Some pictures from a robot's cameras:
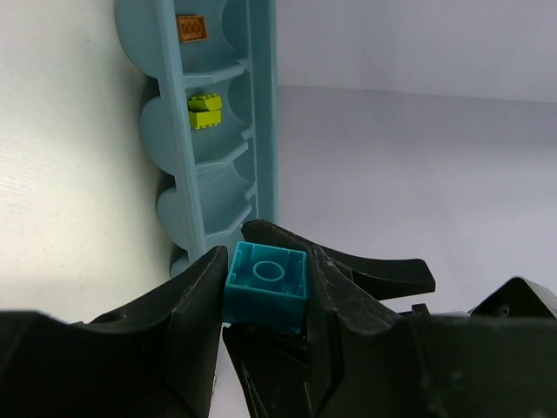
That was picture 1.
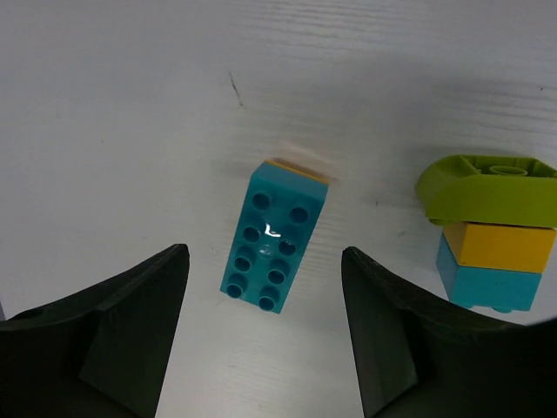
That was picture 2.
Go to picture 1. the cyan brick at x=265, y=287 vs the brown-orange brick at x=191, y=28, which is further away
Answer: The brown-orange brick
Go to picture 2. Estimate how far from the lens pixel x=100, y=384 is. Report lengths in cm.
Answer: 7.6cm
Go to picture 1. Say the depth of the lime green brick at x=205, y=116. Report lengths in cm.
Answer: 50.9cm
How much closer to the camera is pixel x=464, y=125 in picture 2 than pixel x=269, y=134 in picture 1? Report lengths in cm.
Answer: 49.4cm
